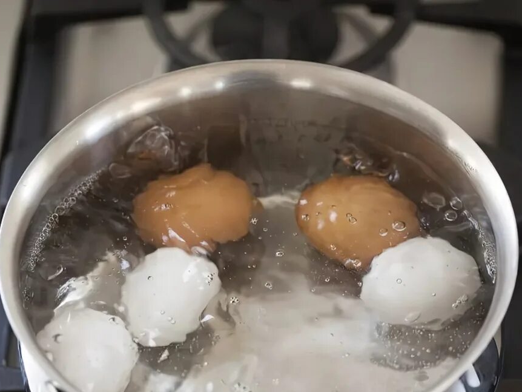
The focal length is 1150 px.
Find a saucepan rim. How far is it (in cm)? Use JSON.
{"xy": [211, 85], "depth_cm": 48.4}
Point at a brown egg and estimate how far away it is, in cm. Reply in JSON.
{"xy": [356, 218], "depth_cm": 49.5}
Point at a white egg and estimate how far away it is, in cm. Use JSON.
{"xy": [421, 282], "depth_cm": 46.7}
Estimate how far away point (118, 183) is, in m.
0.514
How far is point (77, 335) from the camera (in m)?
0.451
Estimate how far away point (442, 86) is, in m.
0.588
